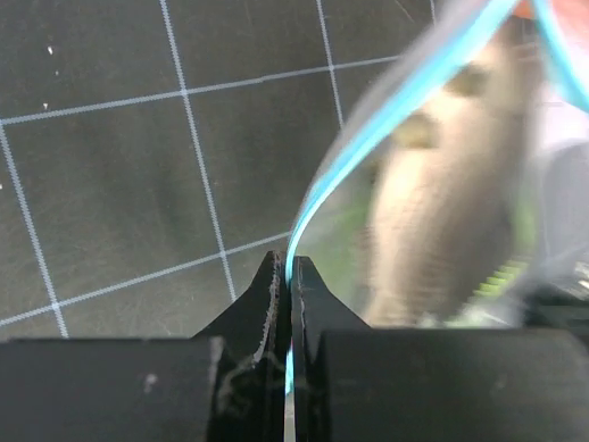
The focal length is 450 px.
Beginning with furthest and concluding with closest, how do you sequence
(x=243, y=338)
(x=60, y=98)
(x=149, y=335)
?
1. (x=149, y=335)
2. (x=60, y=98)
3. (x=243, y=338)

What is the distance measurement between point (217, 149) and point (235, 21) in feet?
0.28

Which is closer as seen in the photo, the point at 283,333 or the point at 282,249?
the point at 283,333

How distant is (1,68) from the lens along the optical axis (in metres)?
0.24

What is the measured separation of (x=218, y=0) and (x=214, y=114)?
73 mm

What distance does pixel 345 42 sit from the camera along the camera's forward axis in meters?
0.32

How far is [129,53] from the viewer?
0.26 metres

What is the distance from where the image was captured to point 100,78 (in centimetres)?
26.0

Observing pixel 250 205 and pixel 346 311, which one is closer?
pixel 346 311

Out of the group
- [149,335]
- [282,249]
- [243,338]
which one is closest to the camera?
[243,338]

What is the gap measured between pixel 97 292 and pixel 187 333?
6.3 cm

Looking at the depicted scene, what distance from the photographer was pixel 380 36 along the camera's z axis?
334 mm

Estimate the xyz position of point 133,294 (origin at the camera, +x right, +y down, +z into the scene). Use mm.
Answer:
(-100, 46, 280)

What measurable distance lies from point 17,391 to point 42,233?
25.6 centimetres

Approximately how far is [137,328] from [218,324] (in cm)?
21.8

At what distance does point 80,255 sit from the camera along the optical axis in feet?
0.87

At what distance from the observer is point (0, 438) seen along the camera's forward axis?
3.0 centimetres

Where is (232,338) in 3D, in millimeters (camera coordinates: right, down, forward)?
(-11, 20, 79)

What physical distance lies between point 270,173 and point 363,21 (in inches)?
5.34

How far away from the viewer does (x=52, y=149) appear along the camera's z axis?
0.25 m

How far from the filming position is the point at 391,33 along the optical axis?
1.109 feet

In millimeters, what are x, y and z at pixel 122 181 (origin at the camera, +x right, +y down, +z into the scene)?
(-104, -24, 271)

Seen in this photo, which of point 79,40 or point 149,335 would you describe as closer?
point 79,40
